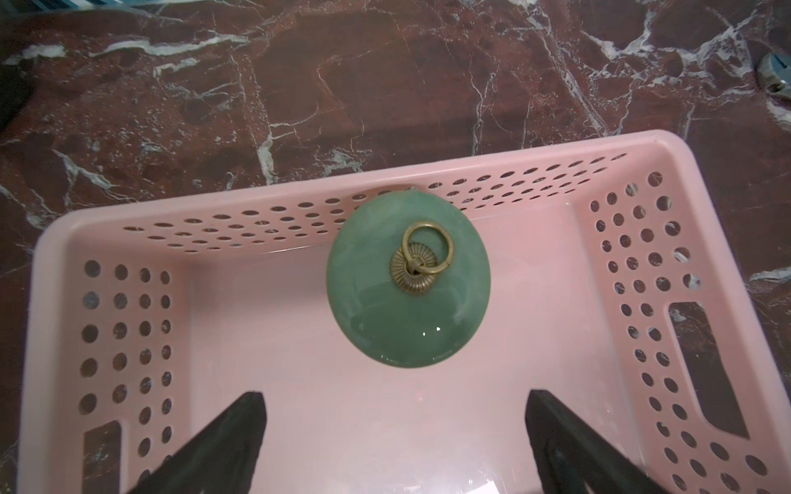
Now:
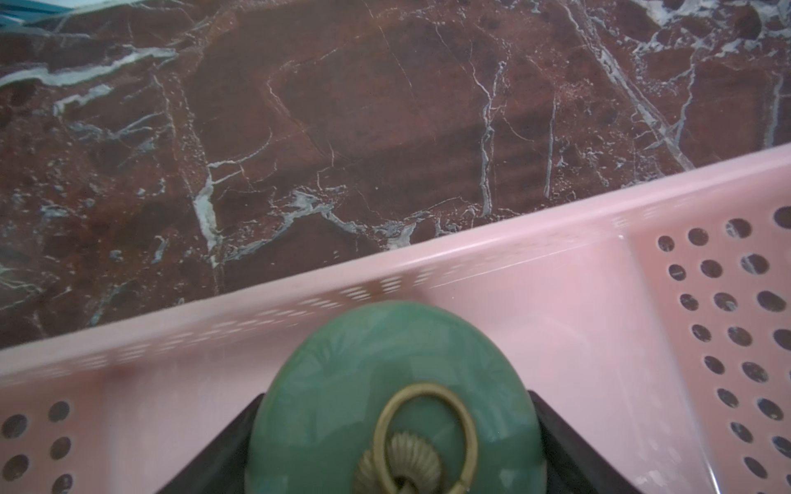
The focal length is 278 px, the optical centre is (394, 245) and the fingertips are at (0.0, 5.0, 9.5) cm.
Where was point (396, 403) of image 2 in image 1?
[414, 226]
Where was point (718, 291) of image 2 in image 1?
[621, 234]
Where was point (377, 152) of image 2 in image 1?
[396, 128]
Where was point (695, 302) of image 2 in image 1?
[609, 245]
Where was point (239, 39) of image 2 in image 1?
[297, 35]
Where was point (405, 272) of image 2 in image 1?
[417, 181]
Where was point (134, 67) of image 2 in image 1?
[216, 47]
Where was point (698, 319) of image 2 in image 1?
[611, 257]
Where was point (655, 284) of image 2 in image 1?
[588, 238]
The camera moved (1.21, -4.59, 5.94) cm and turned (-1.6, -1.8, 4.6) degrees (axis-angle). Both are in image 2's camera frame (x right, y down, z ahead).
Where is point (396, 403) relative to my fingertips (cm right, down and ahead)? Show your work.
Match in image 1: (414, 226)
Lens distortion: small
Corrected for the turn = (414, 226) rotated by (1.6, 1.8, -4.6) degrees = (421, 216)
Shift in y = 216 - 403 = -187 px
Pixels from centre = 216 - 245 = -29 px
Depth = (focal length × move down - pixels from centre × move ahead) / shift = (278 × (-4.59) - (-29) × 5.94) / (-187) = (-1276.02 - (-172.26)) / (-187) = -1103.76 / (-187) = 5.9 cm
Right of the camera ≈ 0.0 cm
Down from the camera ≈ 3.2 cm
From the fingertips = (right, down, depth) - fingertips = (0.0, 3.2, 5.9) - (0.0, 5.0, 9.5) = (0.0, -1.8, -3.6) cm
Would the fingertips close on that exact spot? no
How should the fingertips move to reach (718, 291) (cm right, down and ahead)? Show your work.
Match in image 1: (621, 234)
Lens distortion: small
Corrected for the turn = (621, 234) rotated by (1.6, 1.8, -4.6) degrees = (635, 207)
Shift in y = 207 - 291 = -84 px
Pixels from centre = 207 - 245 = -38 px
Depth = (focal length × move down - pixels from centre × move ahead) / shift = (278 × (-4.59) - (-38) × 5.94) / (-84) = (-1276.02 - (-225.72)) / (-84) = -1050.3 / (-84) = 12.5 cm
Right of the camera ≈ 14.6 cm
Down from the camera ≈ 1.9 cm
From the fingertips = (right, down, depth) - fingertips = (14.6, 1.9, 12.5) - (0.0, 5.0, 9.5) = (14.6, -3.1, 3.0) cm
Would the fingertips close on that exact spot? no
